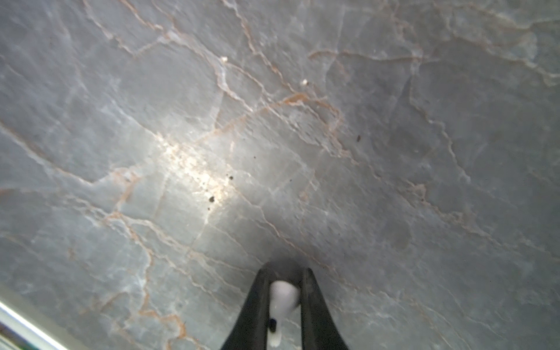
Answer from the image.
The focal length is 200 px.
Estimate depth: the grey marbled tabletop near (394, 152). Report lengths in cm.
Answer:
8.8
Estimate depth: the surface at (446, 197). Report lengths in cm.
Answer:
9.2
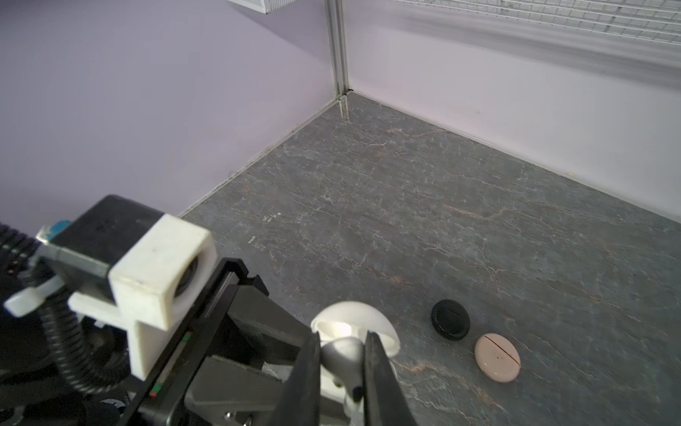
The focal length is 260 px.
Estimate depth: the white earbud near (343, 356). Report lengths in cm.
Answer:
9.2
Estimate depth: the surface at (156, 307). Report lengths in cm.
Answer:
9.5
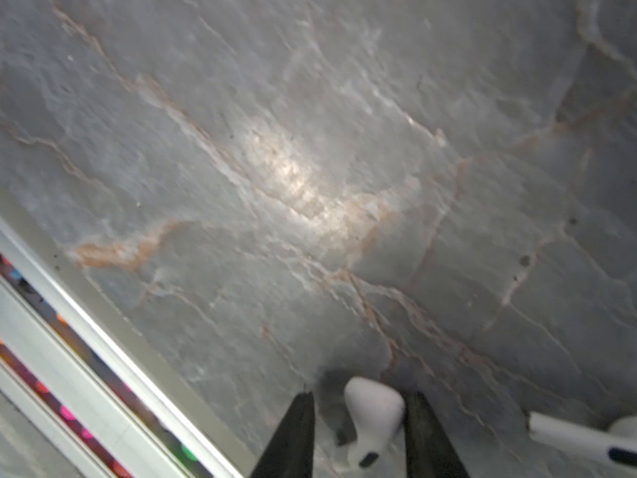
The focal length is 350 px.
Estimate depth: the white earbud near (373, 420). Report lengths in cm.
Answer:
9.0
Estimate depth: the surface at (357, 121). Report lengths in cm.
Answer:
8.0
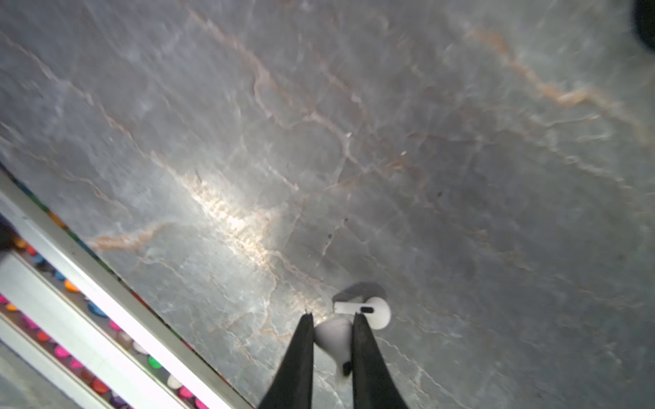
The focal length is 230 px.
Estimate depth: the white earbud near (333, 336). Report lengths in cm.
Answer:
9.1
Estimate depth: the surface at (96, 85). Report lengths in cm.
Answer:
12.0
